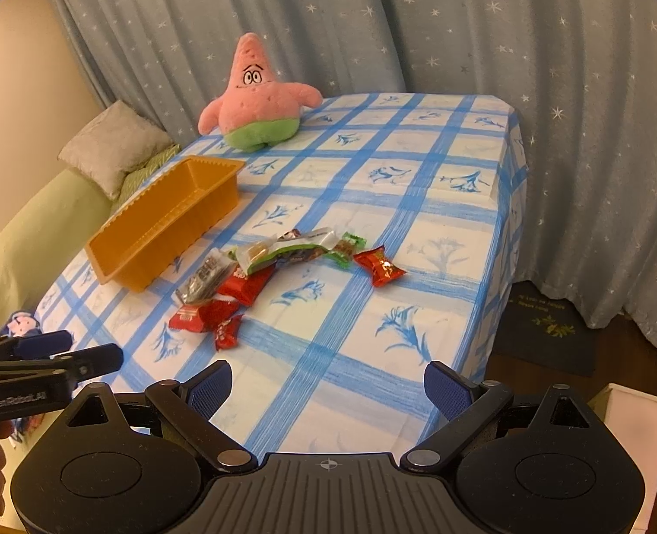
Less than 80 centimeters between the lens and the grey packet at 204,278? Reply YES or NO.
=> YES
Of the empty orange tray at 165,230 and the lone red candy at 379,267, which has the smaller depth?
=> the lone red candy
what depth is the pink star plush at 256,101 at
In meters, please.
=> 0.535 meters
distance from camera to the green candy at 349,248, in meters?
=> 0.332 meters
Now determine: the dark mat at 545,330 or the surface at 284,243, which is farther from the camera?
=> the dark mat at 545,330
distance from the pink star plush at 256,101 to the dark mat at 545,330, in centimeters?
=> 109.3 centimeters
